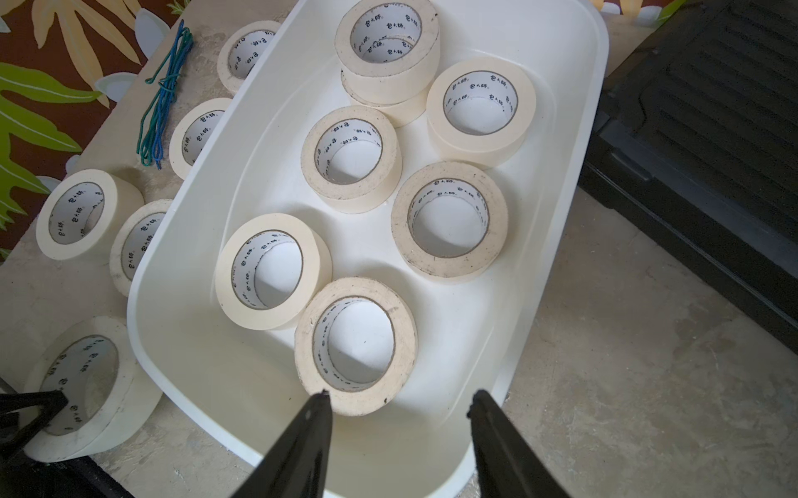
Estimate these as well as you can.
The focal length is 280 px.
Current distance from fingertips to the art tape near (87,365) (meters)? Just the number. 0.425
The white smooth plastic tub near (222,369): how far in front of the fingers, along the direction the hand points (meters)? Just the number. 0.128
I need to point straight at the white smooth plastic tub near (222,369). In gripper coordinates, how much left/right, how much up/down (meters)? 0.168 to the left, then 0.128 down
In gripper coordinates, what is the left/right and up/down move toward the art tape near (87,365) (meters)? 0.355 to the left, then 0.166 down
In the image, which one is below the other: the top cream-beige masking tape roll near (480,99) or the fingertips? the fingertips
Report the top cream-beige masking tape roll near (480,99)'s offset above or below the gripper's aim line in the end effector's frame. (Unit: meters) 0.087 up
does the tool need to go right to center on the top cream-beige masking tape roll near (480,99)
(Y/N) Y
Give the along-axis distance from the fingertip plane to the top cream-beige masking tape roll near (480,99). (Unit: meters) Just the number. 0.331
